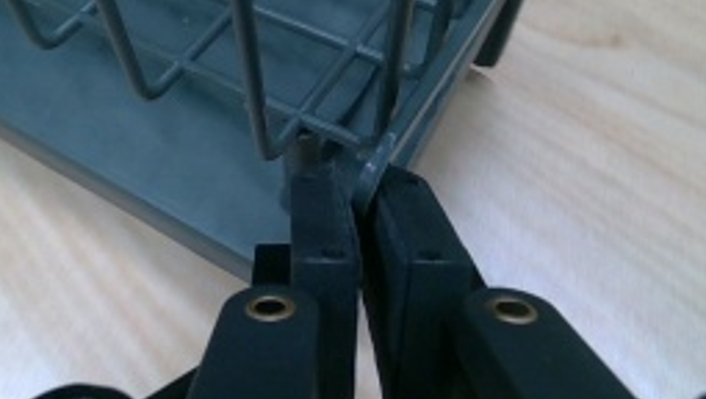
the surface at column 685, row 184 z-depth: 17 centimeters
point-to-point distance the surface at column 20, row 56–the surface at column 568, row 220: 15 centimeters
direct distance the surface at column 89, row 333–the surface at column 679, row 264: 15 centimeters
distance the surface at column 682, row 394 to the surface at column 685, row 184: 6 centimeters
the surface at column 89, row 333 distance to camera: 14 centimeters
